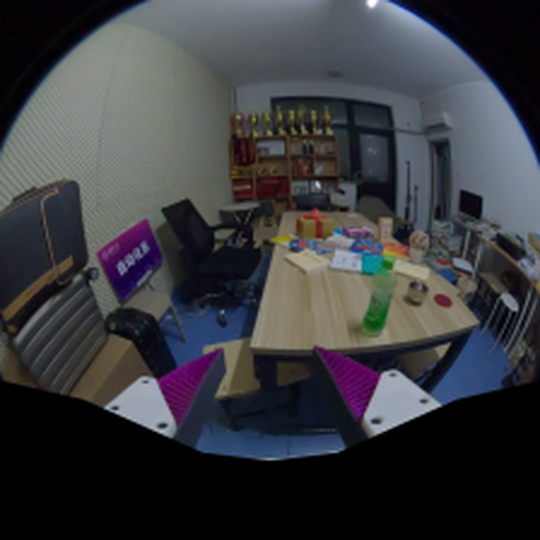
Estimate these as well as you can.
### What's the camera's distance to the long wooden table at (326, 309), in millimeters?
Its depth is about 634 millimeters.

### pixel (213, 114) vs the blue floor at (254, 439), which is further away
Pixel (213, 114) is more distant.

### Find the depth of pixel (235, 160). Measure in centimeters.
316.4 centimeters, roughly.

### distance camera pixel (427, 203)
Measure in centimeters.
Approximately 319.9 centimeters.

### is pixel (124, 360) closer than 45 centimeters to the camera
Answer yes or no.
no

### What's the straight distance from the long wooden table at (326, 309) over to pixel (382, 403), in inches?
approx 23.0 inches

